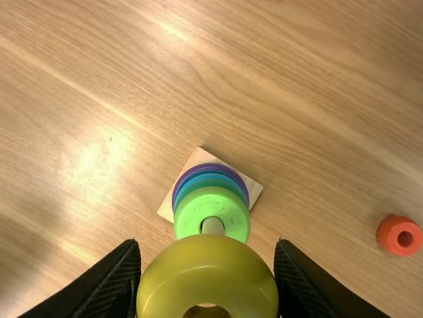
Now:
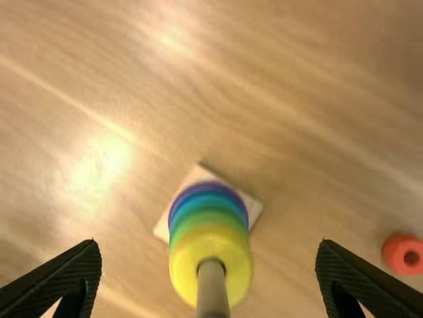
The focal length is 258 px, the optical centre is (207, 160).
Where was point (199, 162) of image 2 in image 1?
[201, 146]
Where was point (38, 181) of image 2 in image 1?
[46, 165]
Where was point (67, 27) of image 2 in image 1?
[72, 15]
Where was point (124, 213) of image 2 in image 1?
[129, 196]
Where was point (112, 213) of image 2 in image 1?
[117, 196]
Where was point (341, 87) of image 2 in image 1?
[339, 74]
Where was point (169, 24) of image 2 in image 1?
[172, 12]
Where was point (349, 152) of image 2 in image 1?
[347, 137]
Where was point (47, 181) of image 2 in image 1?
[55, 165]
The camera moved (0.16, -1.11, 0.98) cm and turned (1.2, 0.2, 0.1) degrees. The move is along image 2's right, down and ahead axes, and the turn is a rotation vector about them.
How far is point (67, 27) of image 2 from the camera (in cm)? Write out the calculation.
In image 1: (72, 15)
Lens distortion: small
Without the rotation = (72, 15) rotated by (-1.2, -0.2, -0.1) degrees = (72, 22)
Disparity in x = 72 − 67 = 5 px, too small to triangulate
Estimated depth ≈ 27.2 cm
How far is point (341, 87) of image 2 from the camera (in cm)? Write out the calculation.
In image 1: (339, 74)
Lens distortion: small
Without the rotation = (339, 74) rotated by (-1.2, -0.2, -0.1) degrees = (337, 80)
Disparity in y = 80 − 87 = -7 px, too small to triangulate
Estimated depth ≈ 27.5 cm
